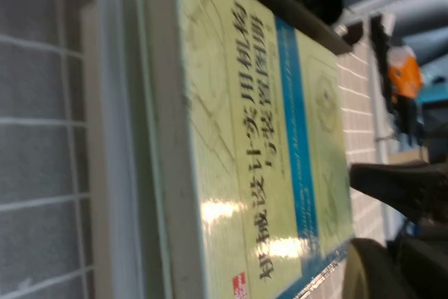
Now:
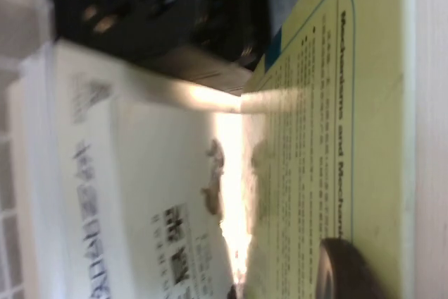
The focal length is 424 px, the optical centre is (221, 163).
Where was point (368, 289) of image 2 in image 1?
on the gripper
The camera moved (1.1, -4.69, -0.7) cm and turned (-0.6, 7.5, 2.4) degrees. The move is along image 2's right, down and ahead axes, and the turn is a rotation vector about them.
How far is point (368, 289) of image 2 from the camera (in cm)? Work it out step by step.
Same point in image 1: it moves with the camera, so can't triangulate
Estimated depth ~ 8.4 cm
